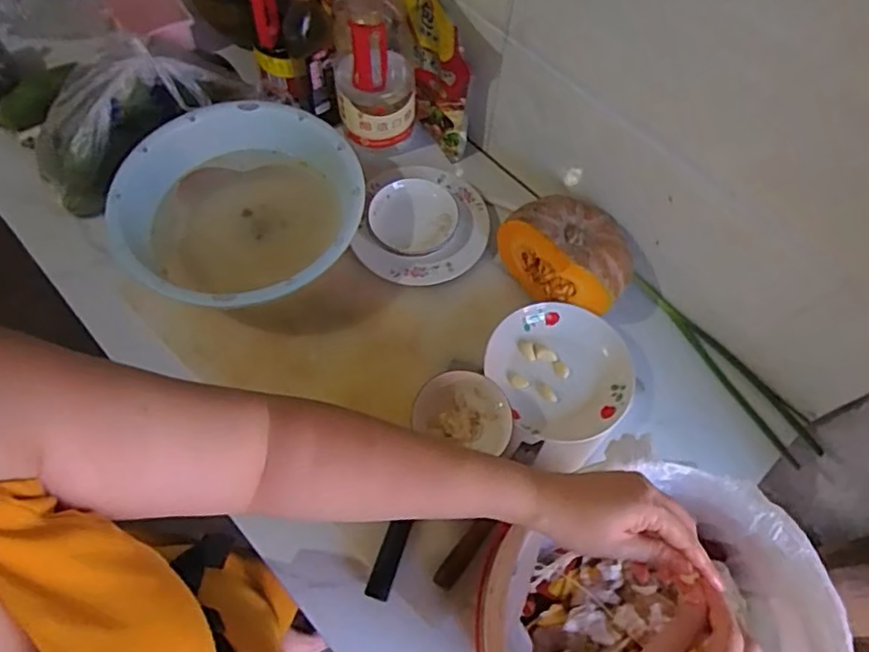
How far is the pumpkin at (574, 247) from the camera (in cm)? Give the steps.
Edges: (498, 253), (632, 253)
True size ≈ 18.3 cm
Size in the image = 632 - 498 = 134 px
Focal length ≈ 610 px
Distance from the camera = focal length · true size / size in the image = 610 · 18.3 / 134 = 83.3 cm
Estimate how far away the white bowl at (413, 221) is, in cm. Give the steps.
Edges: (366, 217), (459, 217)
True size ≈ 12.9 cm
Size in the image = 459 - 366 = 93 px
Distance from the camera = focal length · true size / size in the image = 610 · 12.9 / 93 = 84.6 cm
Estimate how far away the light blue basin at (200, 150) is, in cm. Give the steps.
Edges: (105, 204), (365, 204)
True size ≈ 34.8 cm
Size in the image = 365 - 105 = 260 px
Distance from the camera = focal length · true size / size in the image = 610 · 34.8 / 260 = 81.6 cm
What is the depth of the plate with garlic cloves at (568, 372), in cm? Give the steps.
Edges: (484, 374), (635, 375)
True size ≈ 19.6 cm
Size in the image = √((635 - 484)² + (375 - 374)²) = 151 px
Distance from the camera = focal length · true size / size in the image = 610 · 19.6 / 151 = 79.2 cm
